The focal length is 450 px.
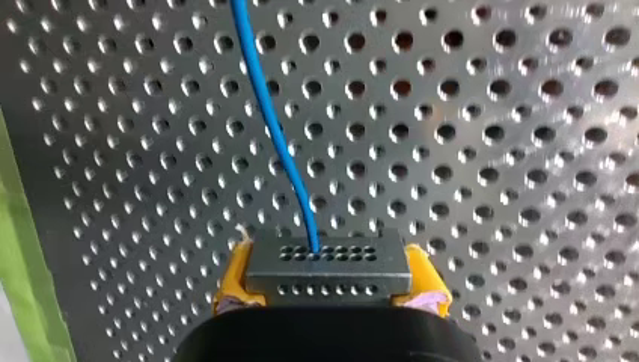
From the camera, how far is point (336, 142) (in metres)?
0.216

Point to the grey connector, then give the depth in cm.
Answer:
(327, 261), 12.2 cm

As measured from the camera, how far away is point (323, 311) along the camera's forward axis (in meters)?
0.088

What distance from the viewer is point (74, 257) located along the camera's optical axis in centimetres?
28.6

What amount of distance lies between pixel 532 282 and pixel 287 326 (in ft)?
0.601

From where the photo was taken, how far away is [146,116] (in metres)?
0.231

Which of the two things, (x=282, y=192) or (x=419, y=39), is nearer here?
(x=419, y=39)

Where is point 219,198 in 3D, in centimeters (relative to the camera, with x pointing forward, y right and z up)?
(24.4, -5.5, -0.2)

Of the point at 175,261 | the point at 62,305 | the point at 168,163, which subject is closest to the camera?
the point at 168,163

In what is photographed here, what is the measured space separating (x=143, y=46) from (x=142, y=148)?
0.053 metres

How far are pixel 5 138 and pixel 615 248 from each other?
0.323 m

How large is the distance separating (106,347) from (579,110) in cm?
32.2

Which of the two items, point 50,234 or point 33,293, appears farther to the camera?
point 33,293

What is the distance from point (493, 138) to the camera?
20.3 cm

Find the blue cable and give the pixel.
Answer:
(275, 136)

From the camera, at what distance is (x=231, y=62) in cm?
21.0

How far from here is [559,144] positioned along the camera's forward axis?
0.640 ft

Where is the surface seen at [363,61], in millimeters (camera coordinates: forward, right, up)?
(197, 18, 58)

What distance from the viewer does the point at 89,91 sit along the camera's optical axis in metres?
0.234
